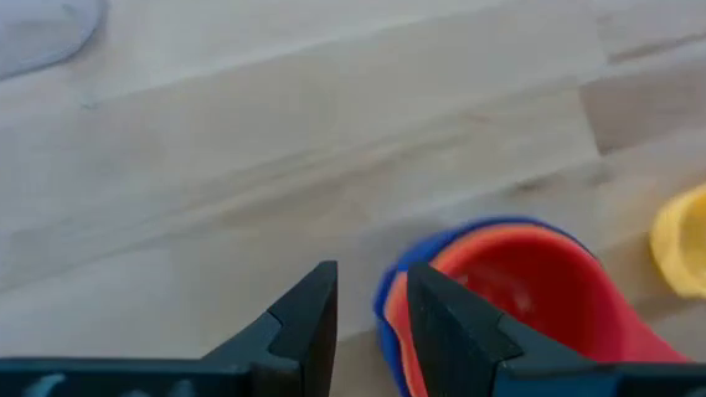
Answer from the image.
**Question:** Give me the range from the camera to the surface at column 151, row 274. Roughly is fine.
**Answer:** approximately 174mm

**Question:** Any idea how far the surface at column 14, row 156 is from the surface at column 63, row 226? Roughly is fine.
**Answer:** approximately 37mm

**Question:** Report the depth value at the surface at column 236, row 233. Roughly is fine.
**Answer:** approximately 180mm

